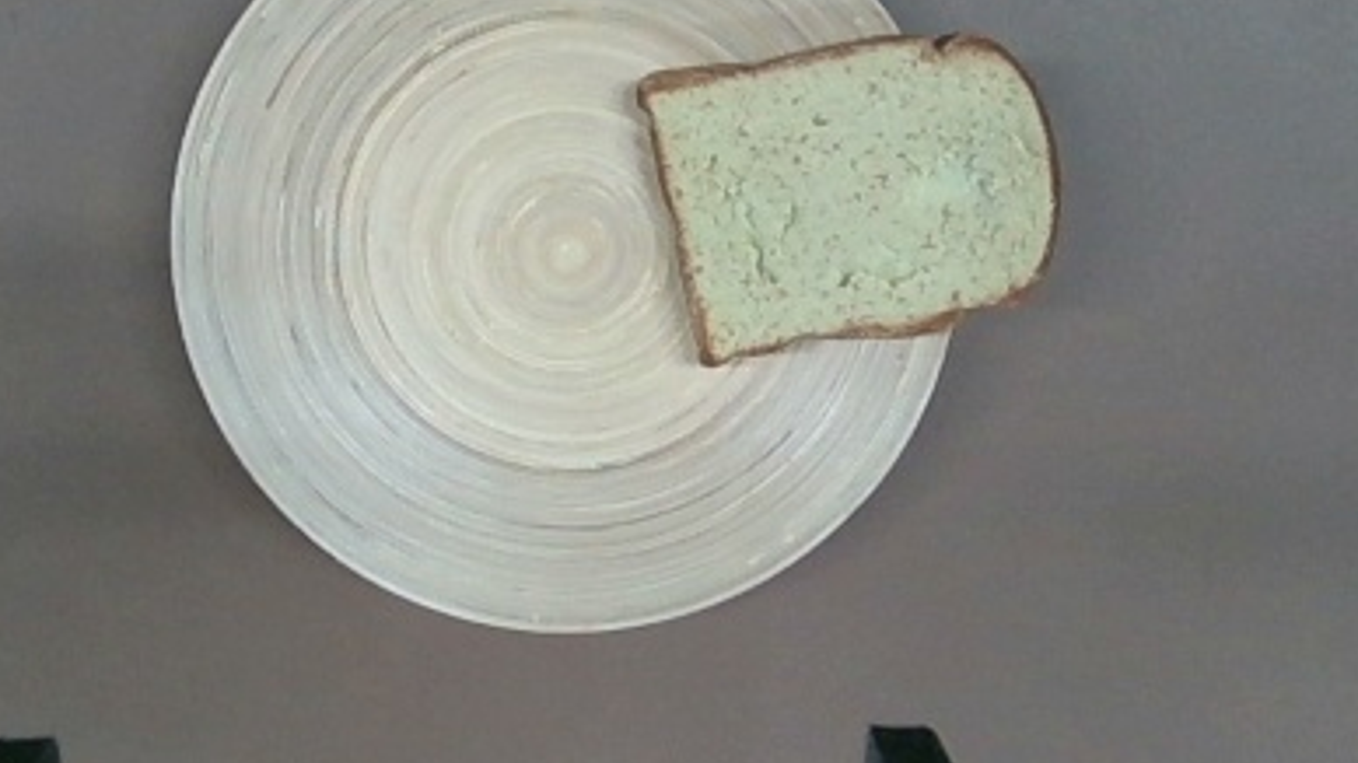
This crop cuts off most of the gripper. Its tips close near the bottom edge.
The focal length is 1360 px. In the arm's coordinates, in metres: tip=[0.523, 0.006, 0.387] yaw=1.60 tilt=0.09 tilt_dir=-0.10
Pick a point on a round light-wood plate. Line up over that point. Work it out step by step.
Round light-wood plate: pixel (442, 264)
Going straight down, the gripper lands at: (543, 228)
Error right in the picture: about -0.040 m
Error up in the picture: about -0.014 m
Picture right, in the arm's axes = (cos(yaw), sin(yaw)) = (cos(1.60), sin(1.60)) = (-0.029, 1.000)
Picture up, in the arm's axes = (-sin(yaw), cos(yaw)) = (-1.000, -0.029)
Move = error right * picture right + error up * picture up = -0.040 * (-0.029, 1.000) + (-0.014) * (-1.000, -0.029) = (0.015, -0.040) m
Target = tip + move = (0.523, 0.006) + (0.015, -0.040) = (0.538, -0.034) m
Length of the move = sqrt(0.015^2 + (-0.040)^2) = 0.043 m
Already lined up (within 0.02 m)? 0.043 >= 0.02, so no
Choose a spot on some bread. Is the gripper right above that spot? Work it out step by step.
Bread: pixel (852, 194)
Going straight down, the gripper lands at: (543, 228)
Error right in the picture: about 0.115 m
Error up in the picture: about 0.019 m
Picture right, in the arm's axes = (cos(yaw), sin(yaw)) = (cos(1.60), sin(1.60)) = (-0.029, 1.000)
Picture up, in the arm's axes = (-sin(yaw), cos(yaw)) = (-1.000, -0.029)
Move = error right * picture right + error up * picture up = 0.115 * (-0.029, 1.000) + 0.019 * (-1.000, -0.029) = (-0.022, 0.114) m
Target = tip + move = (0.523, 0.006) + (-0.022, 0.114) = (0.501, 0.120) m
Length of the move = sqrt((-0.022)^2 + 0.114^2) = 0.116 m
Lined up (within 0.02 m)? 0.116 >= 0.02, so no
